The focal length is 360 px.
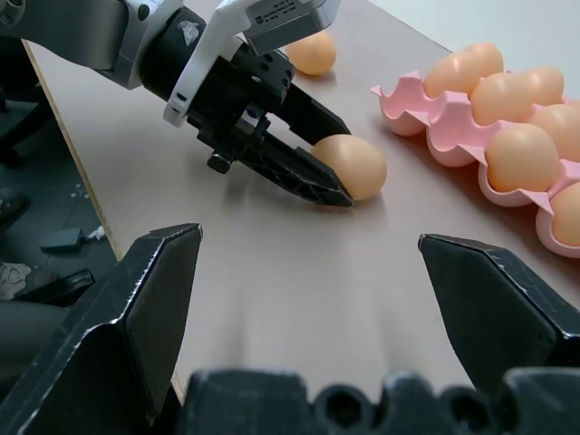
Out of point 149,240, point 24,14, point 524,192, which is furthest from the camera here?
point 524,192

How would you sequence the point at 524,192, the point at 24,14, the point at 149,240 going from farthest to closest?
the point at 524,192 > the point at 24,14 > the point at 149,240

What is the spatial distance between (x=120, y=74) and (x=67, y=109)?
4.22 inches

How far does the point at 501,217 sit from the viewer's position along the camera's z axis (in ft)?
0.808

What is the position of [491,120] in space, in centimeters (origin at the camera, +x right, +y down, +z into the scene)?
(15.3, -7.2, 26.3)

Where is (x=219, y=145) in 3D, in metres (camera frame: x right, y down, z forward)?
(-0.039, -0.042, 0.211)

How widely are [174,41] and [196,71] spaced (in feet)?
0.109

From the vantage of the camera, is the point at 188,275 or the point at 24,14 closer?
the point at 188,275

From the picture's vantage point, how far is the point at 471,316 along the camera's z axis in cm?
8.0

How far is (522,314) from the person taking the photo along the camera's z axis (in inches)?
2.54

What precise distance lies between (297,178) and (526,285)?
0.160m

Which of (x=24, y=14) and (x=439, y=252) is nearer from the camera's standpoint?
(x=439, y=252)

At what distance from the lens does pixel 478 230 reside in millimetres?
237

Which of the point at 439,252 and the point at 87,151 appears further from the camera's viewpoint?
the point at 87,151

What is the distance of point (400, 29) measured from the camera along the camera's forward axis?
44.2 centimetres

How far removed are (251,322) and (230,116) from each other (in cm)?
11.4

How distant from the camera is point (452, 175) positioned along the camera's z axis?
270 mm

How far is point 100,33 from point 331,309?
191mm

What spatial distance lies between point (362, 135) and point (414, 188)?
66mm

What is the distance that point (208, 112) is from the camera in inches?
7.97

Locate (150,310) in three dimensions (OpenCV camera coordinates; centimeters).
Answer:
(-2.5, 1.7, 6.5)

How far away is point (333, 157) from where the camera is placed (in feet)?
0.741

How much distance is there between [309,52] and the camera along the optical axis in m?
0.311
